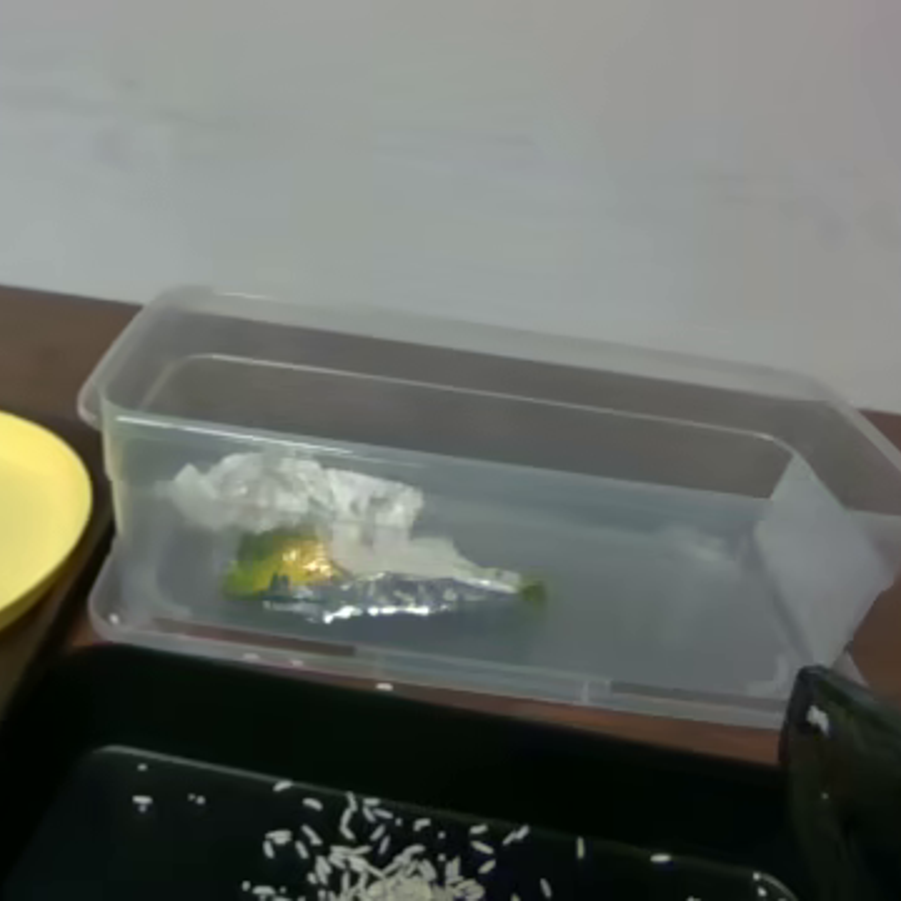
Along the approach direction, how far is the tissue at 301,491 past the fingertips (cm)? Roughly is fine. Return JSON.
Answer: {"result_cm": 20}
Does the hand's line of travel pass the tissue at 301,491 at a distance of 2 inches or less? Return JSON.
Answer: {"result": false}
